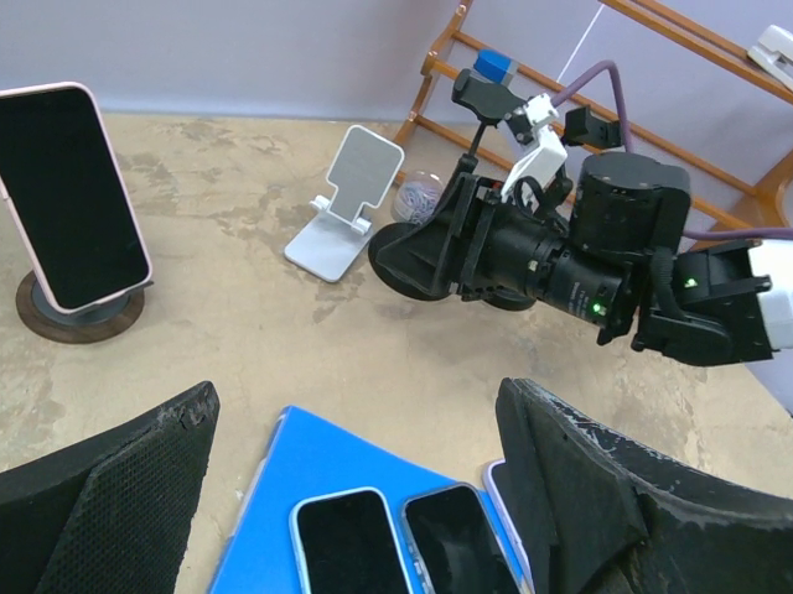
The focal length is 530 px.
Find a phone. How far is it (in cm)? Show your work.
Position in the image: (39, 130)
Edges: (23, 88), (105, 302)
Apparent size = sqrt((105 - 23)^2 + (302 - 88)^2) = 229 px
Physical size: about 15.0 cm
Depth = focal length * physical size / apparent size = 530 * 15.0 / 229 = 34.7 cm
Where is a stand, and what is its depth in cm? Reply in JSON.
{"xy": [97, 324], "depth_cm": 42.6}
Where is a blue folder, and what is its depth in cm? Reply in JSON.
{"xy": [320, 460], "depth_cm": 41.6}
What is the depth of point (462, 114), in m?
0.834
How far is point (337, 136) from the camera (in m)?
0.746
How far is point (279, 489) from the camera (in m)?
0.389
